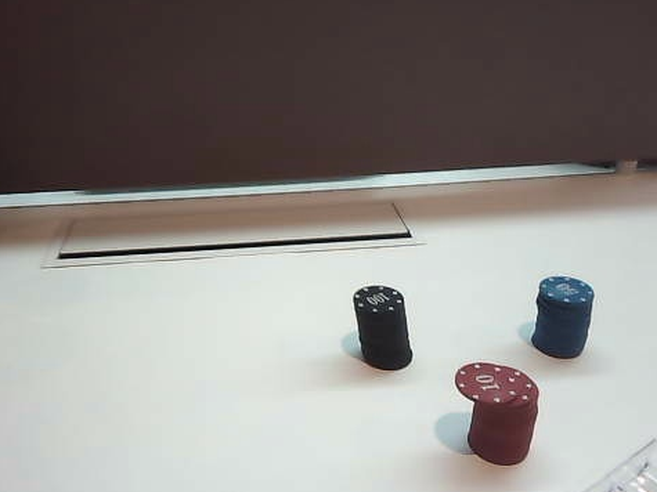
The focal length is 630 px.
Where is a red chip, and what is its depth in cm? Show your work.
Location: (484, 382)
Edges: (455, 378), (537, 391)
Size in the image = sqrt((537 - 455)**2 + (391 - 378)**2) = 83 px
Real size ~ 5.0 cm
Distance from the camera = focal length * real size / size in the image = 630 * 5.0 / 83 = 38.0 cm
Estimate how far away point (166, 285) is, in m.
0.606
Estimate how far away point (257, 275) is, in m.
0.621
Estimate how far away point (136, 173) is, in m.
0.747
